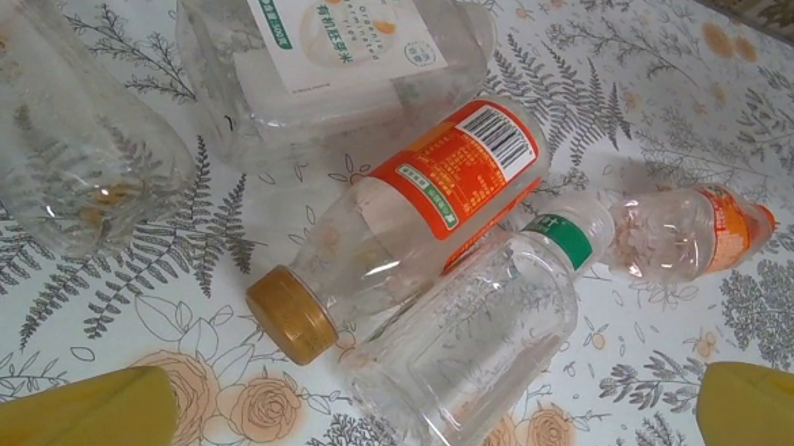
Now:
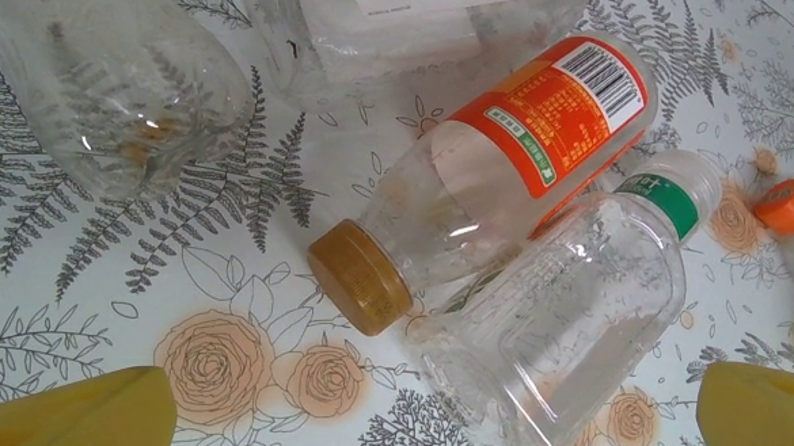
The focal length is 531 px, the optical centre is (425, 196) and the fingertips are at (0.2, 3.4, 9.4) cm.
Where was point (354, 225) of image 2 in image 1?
[285, 270]
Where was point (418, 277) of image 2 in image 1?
[344, 312]
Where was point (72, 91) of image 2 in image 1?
[36, 164]
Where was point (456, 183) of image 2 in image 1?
[375, 229]
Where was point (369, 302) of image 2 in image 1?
[298, 336]
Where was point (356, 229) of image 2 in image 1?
[286, 274]
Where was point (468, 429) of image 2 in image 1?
out of view
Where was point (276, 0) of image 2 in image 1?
[214, 82]
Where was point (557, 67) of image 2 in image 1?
[459, 127]
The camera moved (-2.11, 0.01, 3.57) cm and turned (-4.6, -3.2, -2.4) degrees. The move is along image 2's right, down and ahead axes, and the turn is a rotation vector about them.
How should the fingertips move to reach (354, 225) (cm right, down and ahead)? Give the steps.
In image 1: (285, 270)
Lens distortion: small
Without the rotation = (285, 270) rotated by (4.6, 3.2, 2.4) degrees = (315, 221)
Disparity in x = 315 − 354 = -39 px
Pixels from centre = 315 − 425 = -110 px
Depth = (focal length × move right − pixels from centre × move ahead) ÷ disparity = (531 × (-2.11) − (-110) × 3.57) ÷ (-39) = (-1120.41 − (-392.7)) ÷ (-39) = -727.71 ÷ (-39) = 18.7 cm
Right of the camera = (x − centre x) × depth ÷ focal length = (354 − 425) × 18.7 ÷ 531 = -2.5 cm
Down from the camera = (y − centre y) × depth ÷ focal length = (225 − 196) × 18.7 ÷ 531 = 1.0 cm
From the fingertips = (right, down, depth) − fingertips = (-2.5, 1.0, 18.7) − (0.2, 3.4, 9.4) = (-2.7, -2.4, 9.3) cm
Is that point where the fingertips would close? no
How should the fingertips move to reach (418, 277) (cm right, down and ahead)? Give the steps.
In image 1: (344, 312)
Lens distortion: small
Without the rotation = (344, 312) rotated by (4.6, 3.2, 2.4) degrees = (371, 265)
Disparity in x = 371 − 418 = -47 px
Pixels from centre = 371 − 425 = -54 px
Depth = (focal length × move right − pixels from centre × move ahead) ÷ disparity = (531 × (-2.11) − (-54) × 3.57) ÷ (-47) = (-1120.41 − (-192.78)) ÷ (-47) = -927.63 ÷ (-47) = 19.7 cm
Right of the camera = (x − centre x) × depth ÷ focal length = (418 − 425) × 19.7 ÷ 531 = -0.3 cm
Down from the camera = (y − centre y) × depth ÷ focal length = (277 − 196) × 19.7 ÷ 531 = 3.0 cm
From the fingertips = (right, down, depth) − fingertips = (-0.3, 3.0, 19.7) − (0.2, 3.4, 9.4) = (-0.5, -0.4, 10.3) cm
Is that point where the fingertips would close? no
